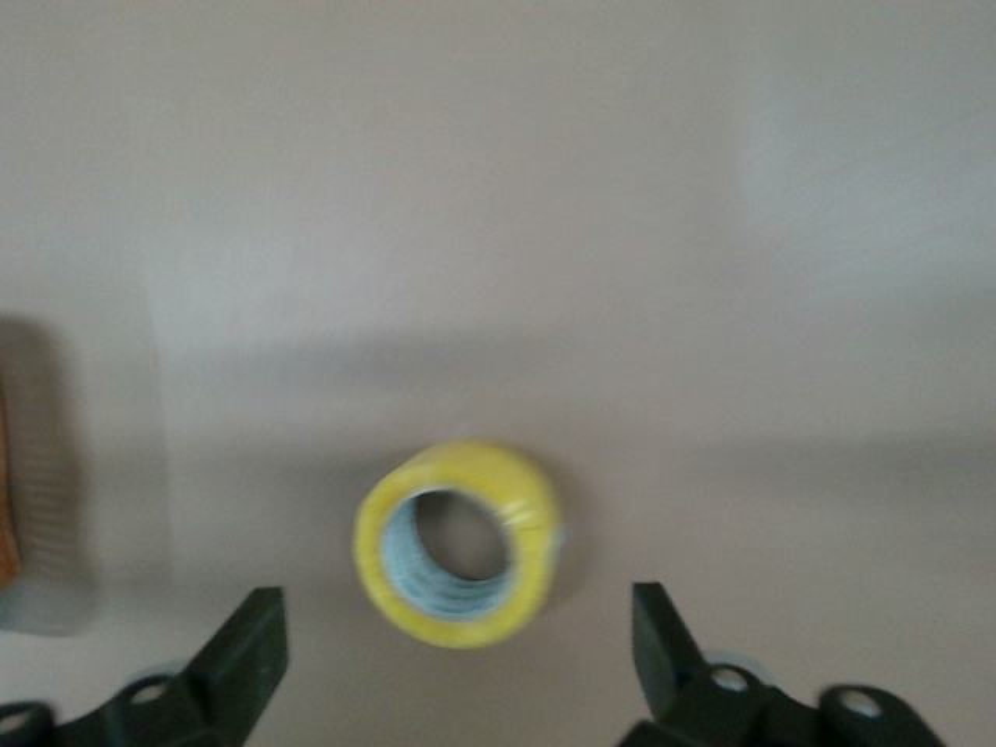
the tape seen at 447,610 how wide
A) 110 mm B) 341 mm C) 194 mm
A)

